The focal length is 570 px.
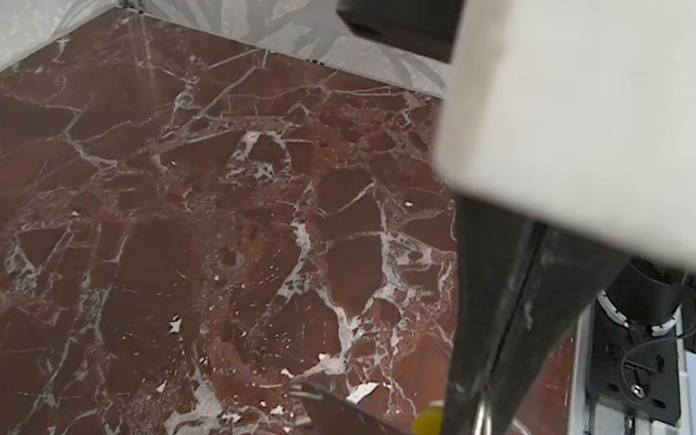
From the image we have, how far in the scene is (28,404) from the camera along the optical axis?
17.63 inches

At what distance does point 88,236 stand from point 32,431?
170mm

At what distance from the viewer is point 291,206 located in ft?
1.93

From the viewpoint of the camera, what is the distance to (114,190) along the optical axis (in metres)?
0.60

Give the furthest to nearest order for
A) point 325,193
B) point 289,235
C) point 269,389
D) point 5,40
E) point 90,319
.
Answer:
1. point 5,40
2. point 325,193
3. point 289,235
4. point 90,319
5. point 269,389

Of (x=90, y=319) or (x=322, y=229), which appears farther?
(x=322, y=229)

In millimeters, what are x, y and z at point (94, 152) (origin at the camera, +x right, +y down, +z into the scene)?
(-264, -69, 636)

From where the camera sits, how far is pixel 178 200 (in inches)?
23.20

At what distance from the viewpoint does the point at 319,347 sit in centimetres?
48.0

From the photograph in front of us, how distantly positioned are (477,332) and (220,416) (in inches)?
14.34

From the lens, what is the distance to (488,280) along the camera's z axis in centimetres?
10.9

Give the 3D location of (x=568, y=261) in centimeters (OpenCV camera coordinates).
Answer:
(4.0, 0.7, 10.1)

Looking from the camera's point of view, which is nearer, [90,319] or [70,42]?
[90,319]

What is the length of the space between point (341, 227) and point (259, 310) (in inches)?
4.49

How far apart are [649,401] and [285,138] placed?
17.13 inches

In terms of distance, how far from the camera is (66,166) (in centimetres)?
61.8

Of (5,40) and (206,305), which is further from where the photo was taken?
(5,40)

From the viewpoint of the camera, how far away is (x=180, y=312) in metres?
0.50

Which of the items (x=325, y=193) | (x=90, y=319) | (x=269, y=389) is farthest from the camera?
(x=325, y=193)

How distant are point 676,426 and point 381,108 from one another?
0.44m

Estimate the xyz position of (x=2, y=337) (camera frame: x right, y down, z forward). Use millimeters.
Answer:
(-260, 81, 482)

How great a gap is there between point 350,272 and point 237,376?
129 millimetres

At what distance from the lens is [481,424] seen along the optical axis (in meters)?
0.12
